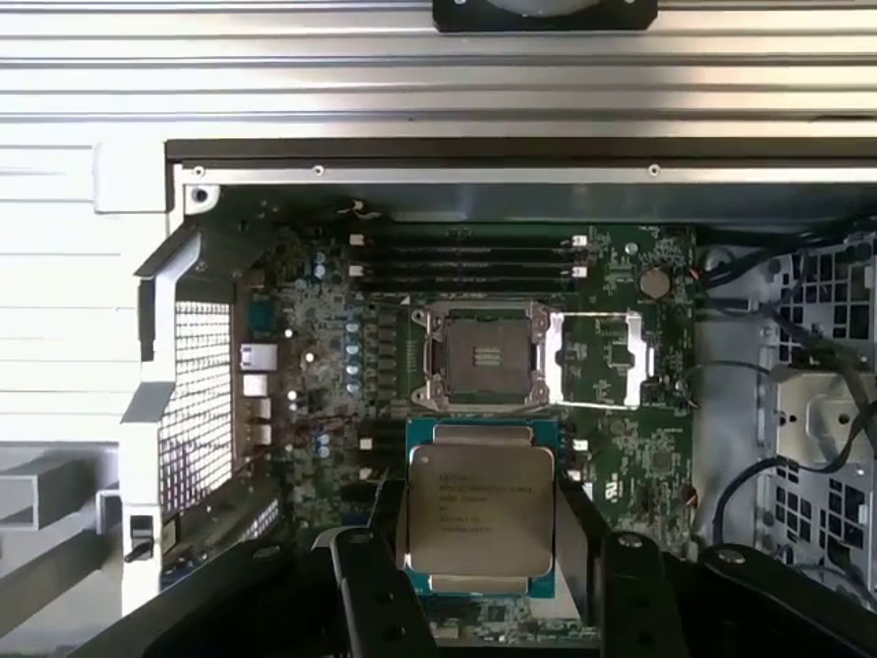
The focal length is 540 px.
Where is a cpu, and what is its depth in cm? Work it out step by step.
Location: (480, 510)
Opposite edges: (477, 593), (483, 421)
Size in the image = √((483 − 477)² + (593 − 421)²) = 172 px
Real size ≈ 5.0 cm
Distance = focal length × real size ÷ size in the image = 540 × 5.0 ÷ 172 = 15.7 cm
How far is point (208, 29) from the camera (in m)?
0.390
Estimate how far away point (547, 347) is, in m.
0.365
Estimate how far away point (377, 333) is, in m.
0.373
